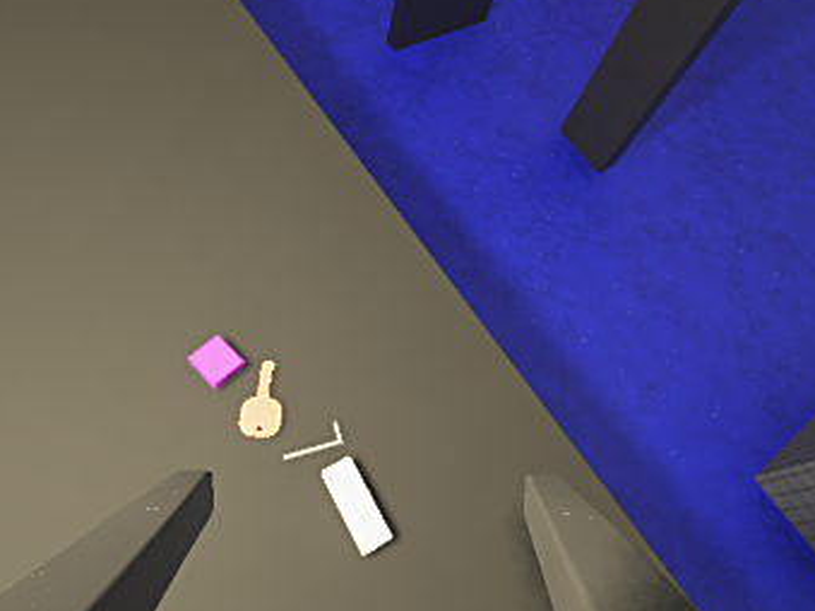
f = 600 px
Query: Which is more near to the fingers, the point at (546, 460) or the block at (357, 506)?
Result: block at (357, 506)
Query: The point at (270, 277) — left of the gripper or not? Answer yes or no.
Result: yes
Query: What advance is still needed to bring the fingertips level with the hex key at (318, 446) (metres)?
Result: 0.258
Query: Sideways distance, fingertips to the hex key at (318, 446) (metres)? Positive means right.
Result: -0.056
Query: Hey, is the key at (260, 410) within 0.2 metres of your fingertips right now? Answer yes or no.
Result: no
Query: So how far away from us is the block at (217, 362) in this picture (metres)?
Result: 0.414
